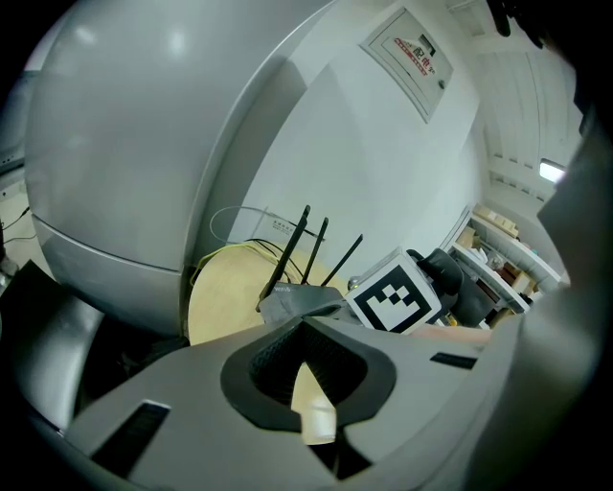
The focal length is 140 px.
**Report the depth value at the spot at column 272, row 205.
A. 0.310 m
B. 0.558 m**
B. 0.558 m

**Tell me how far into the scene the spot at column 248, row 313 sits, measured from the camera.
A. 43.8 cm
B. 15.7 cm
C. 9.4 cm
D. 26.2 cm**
D. 26.2 cm

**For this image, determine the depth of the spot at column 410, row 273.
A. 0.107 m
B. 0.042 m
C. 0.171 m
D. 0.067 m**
A. 0.107 m

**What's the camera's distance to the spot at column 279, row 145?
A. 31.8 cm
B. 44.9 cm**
B. 44.9 cm

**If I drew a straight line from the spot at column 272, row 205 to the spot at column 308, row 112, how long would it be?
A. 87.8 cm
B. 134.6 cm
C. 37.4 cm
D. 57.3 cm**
C. 37.4 cm

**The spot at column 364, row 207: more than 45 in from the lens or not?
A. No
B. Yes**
A. No

